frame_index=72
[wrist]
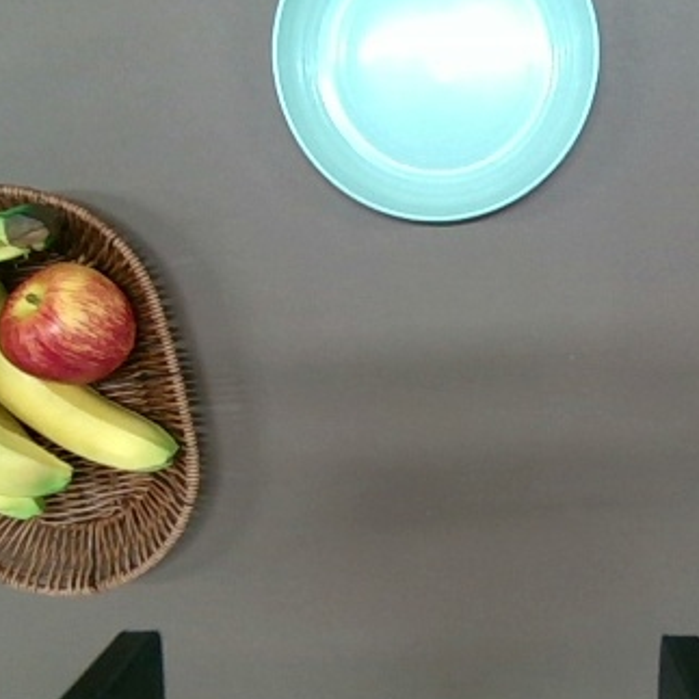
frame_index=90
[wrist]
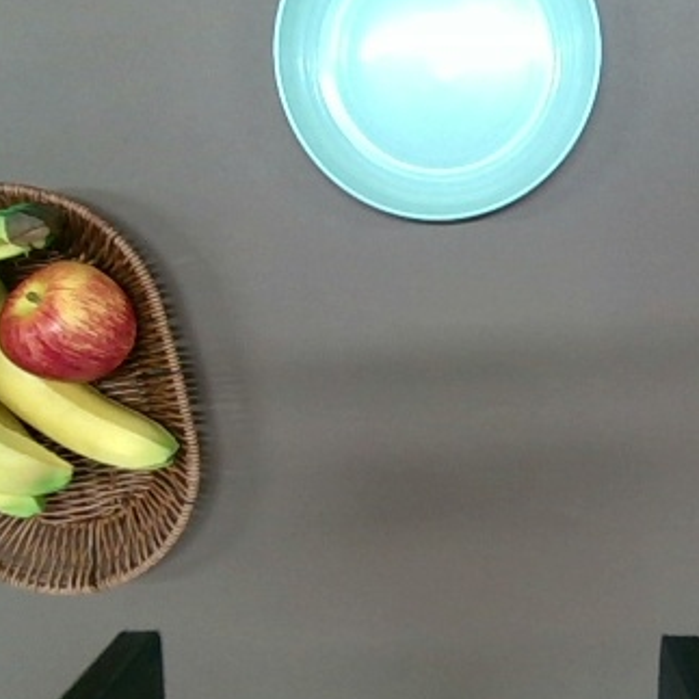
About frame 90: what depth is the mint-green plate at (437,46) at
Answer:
Approx. 51.9 centimetres
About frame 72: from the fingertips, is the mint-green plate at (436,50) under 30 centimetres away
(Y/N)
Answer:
N
